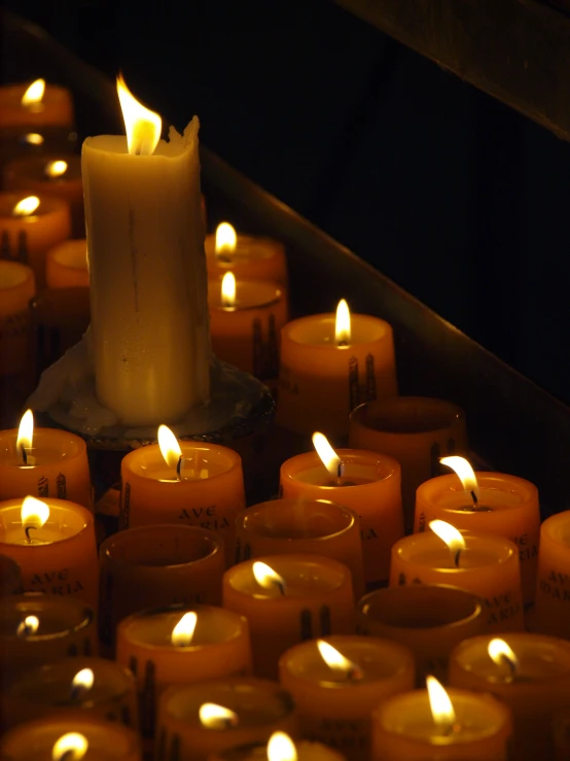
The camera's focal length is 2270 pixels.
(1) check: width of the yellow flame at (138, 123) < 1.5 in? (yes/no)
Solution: Yes.
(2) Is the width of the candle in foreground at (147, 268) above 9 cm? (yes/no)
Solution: No.
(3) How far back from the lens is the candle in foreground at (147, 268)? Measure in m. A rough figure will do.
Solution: I'd say 1.12 m.
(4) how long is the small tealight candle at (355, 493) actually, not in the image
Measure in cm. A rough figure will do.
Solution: Estimated 6 cm.
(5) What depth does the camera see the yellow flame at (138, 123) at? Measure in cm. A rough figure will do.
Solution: It's roughly 112 cm from the lens.
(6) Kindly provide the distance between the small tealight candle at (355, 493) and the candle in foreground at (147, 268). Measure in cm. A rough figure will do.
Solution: Straight line: 16 cm.
